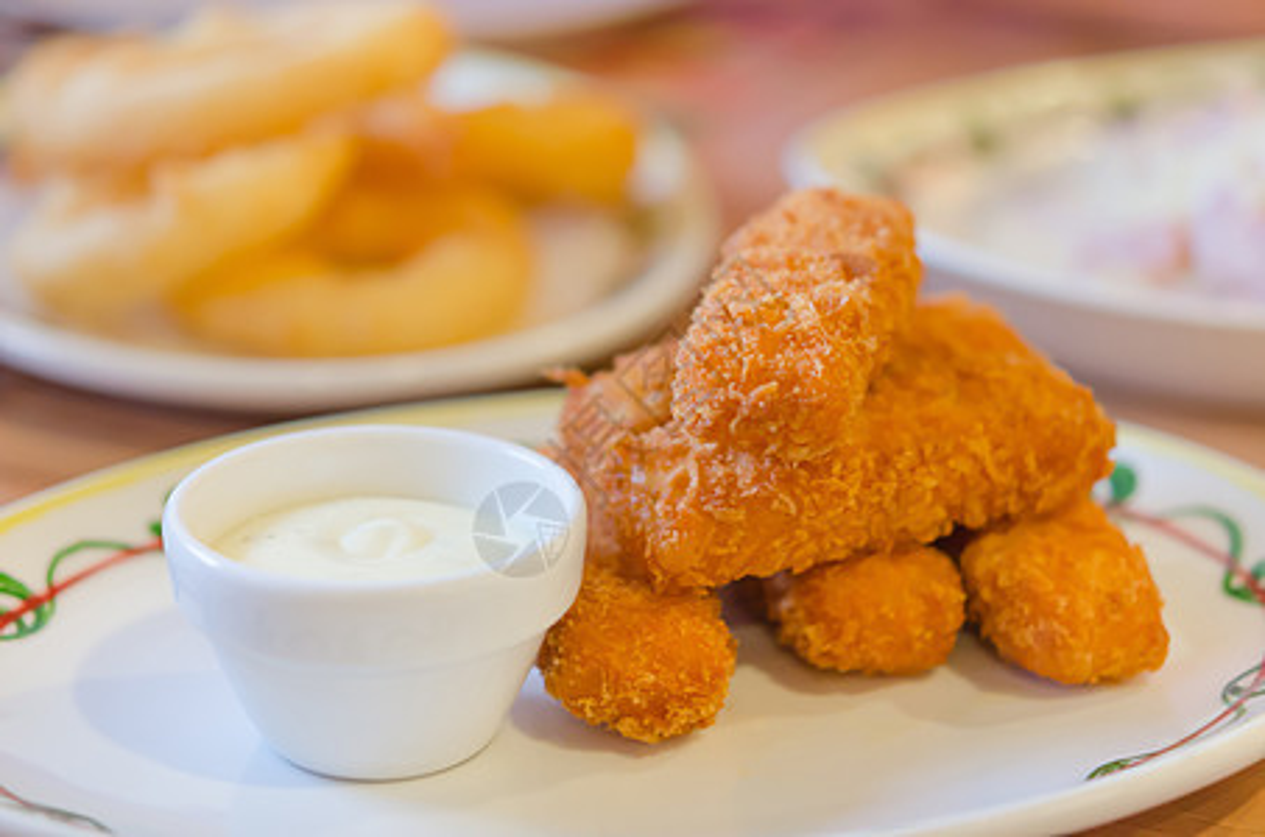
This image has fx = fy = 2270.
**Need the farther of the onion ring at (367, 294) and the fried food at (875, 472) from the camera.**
The onion ring.

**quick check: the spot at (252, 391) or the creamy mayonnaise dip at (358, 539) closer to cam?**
The creamy mayonnaise dip at (358, 539).

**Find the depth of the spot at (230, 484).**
Roughly 35.2 centimetres.

